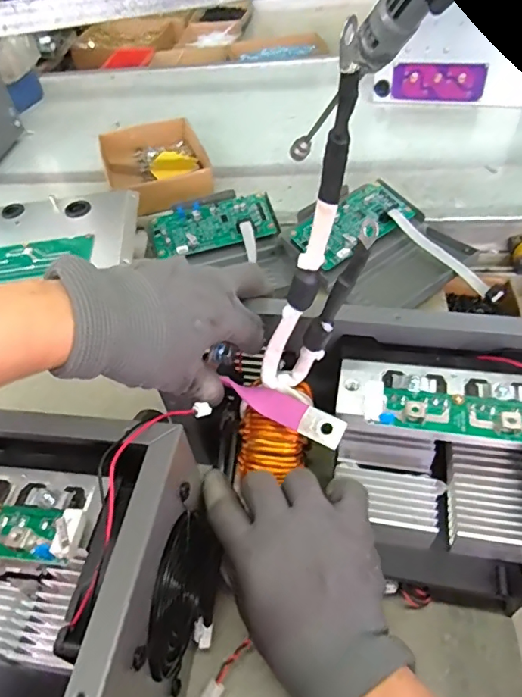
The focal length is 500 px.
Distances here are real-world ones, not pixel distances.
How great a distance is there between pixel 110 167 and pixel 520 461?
67.0 centimetres

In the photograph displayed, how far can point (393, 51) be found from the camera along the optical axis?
466 mm

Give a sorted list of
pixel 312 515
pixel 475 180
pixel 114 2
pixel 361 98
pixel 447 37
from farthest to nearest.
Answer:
1. pixel 361 98
2. pixel 447 37
3. pixel 475 180
4. pixel 114 2
5. pixel 312 515

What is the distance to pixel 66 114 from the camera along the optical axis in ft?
3.051

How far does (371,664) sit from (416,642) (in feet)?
0.315

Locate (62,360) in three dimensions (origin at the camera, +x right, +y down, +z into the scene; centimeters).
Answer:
(-9.6, 0.6, 24.4)

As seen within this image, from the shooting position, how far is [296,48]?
1.165m

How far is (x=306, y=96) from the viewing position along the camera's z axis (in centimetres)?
88.6

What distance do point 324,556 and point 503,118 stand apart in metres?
0.779

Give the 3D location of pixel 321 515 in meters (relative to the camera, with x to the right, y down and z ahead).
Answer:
(0.035, 0.096, 0.289)

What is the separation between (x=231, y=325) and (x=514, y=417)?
6.56 inches

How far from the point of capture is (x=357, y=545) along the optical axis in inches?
11.01

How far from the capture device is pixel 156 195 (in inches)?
25.74

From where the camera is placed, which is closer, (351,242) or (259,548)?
(259,548)

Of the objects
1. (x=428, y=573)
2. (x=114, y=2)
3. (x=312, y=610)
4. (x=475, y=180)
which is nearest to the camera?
(x=312, y=610)

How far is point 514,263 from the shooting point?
599mm

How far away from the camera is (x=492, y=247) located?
62.8cm

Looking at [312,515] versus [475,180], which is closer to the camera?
[312,515]

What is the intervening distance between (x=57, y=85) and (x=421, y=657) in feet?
3.723

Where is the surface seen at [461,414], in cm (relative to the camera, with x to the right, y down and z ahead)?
(11.6, 3.8, 29.1)

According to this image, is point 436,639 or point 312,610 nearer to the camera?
point 312,610

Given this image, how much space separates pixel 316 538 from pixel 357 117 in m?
0.765

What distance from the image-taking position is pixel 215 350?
344 millimetres
